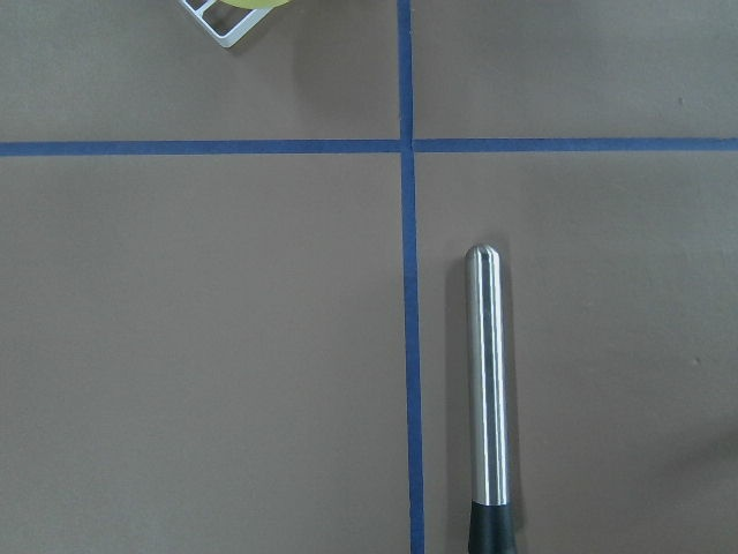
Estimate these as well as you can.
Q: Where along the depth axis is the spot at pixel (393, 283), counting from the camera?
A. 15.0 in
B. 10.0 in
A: A.
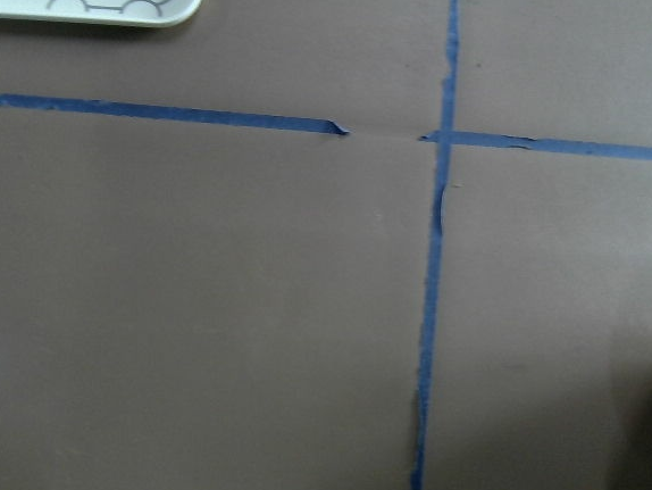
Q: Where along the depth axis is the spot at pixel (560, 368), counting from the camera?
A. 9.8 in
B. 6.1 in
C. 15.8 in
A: C.
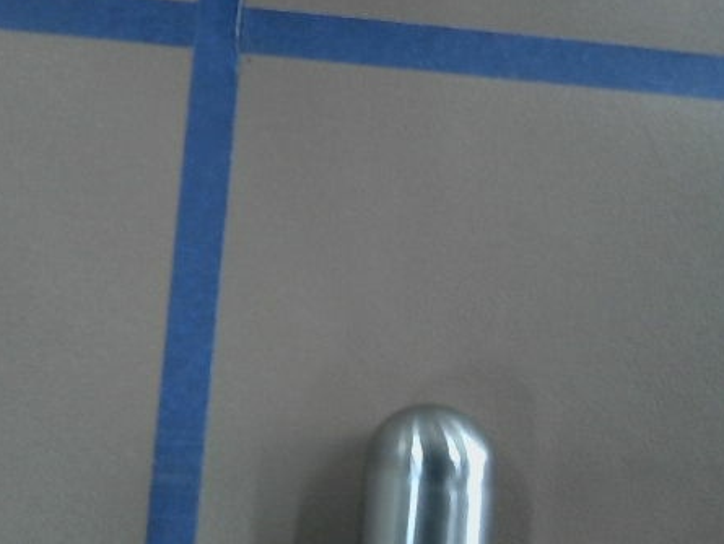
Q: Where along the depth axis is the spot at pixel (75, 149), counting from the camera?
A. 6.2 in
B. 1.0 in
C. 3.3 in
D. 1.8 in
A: A.
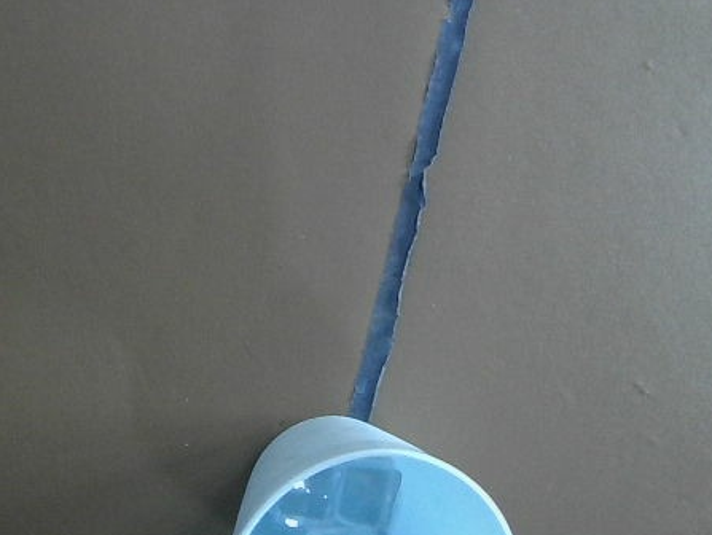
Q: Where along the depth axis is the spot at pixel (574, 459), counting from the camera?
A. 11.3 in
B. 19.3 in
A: A.
